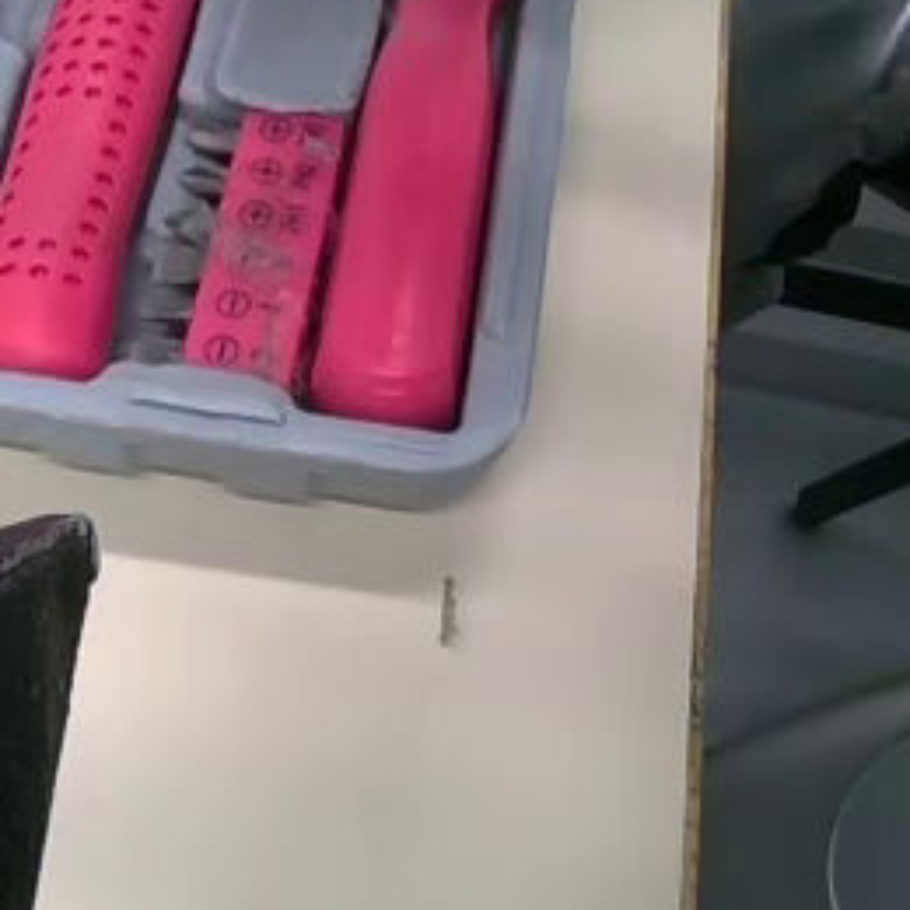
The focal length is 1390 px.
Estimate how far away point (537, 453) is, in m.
0.216
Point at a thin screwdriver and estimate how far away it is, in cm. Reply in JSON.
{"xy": [414, 222], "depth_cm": 20.7}
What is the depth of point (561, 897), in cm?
18.7
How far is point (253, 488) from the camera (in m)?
0.200
